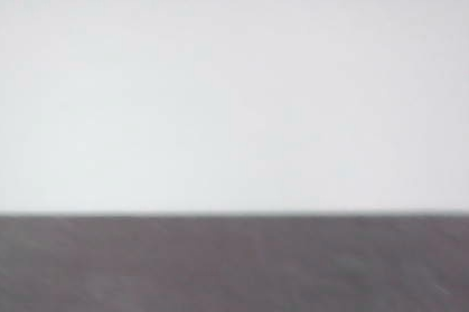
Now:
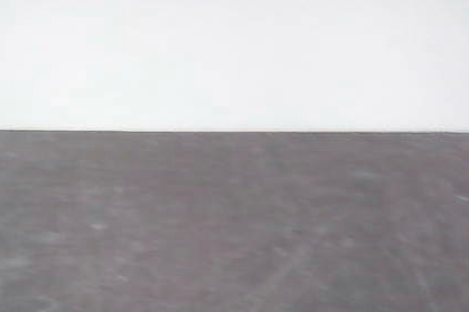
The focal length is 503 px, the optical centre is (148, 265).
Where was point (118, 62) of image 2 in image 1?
[126, 154]
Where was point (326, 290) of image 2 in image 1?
out of view
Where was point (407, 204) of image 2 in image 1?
[394, 296]
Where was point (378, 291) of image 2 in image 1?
out of view
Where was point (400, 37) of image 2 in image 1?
[386, 131]
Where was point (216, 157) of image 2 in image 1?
[217, 243]
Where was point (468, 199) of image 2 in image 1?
[451, 291]
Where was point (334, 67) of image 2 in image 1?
[325, 157]
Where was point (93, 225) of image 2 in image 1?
out of view
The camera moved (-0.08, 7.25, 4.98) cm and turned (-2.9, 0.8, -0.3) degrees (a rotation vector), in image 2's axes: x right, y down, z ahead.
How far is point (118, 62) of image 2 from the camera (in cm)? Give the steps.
Match in image 1: (126, 154)
Lens distortion: small
With the camera's turn undone = (126, 154) rotated by (2.9, -0.8, 0.3) degrees = (119, 127)
Shift in y = 127 - 62 = 65 px
Pixels from centre = 127 - 265 = -138 px
Depth = (focal length * move down - pixels from centre * move ahead) / shift = (503 * 7.25 - (-138) * 4.98) / 65 = (3646.75 - (-687.24)) / 65 = 4333.99 / 65 = 66.7 cm
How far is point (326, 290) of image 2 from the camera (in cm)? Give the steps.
Match in image 1: out of view, so can't triangulate
Depth ~ 40.2 cm
